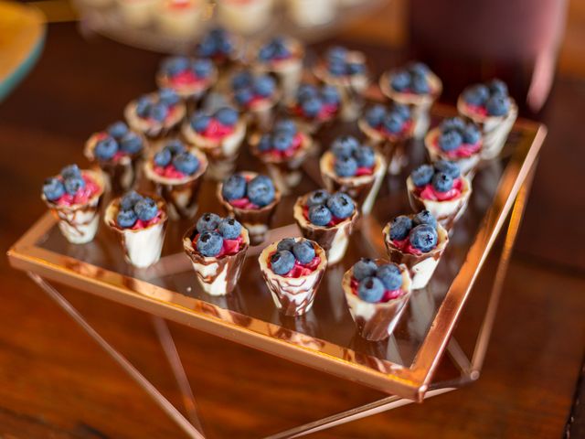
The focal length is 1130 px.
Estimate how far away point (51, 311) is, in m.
0.73
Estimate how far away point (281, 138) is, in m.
0.68
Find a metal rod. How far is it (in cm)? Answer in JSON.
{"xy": [177, 370], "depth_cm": 69.1}
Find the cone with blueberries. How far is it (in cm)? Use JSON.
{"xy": [217, 251], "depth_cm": 59.2}
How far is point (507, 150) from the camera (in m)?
0.71
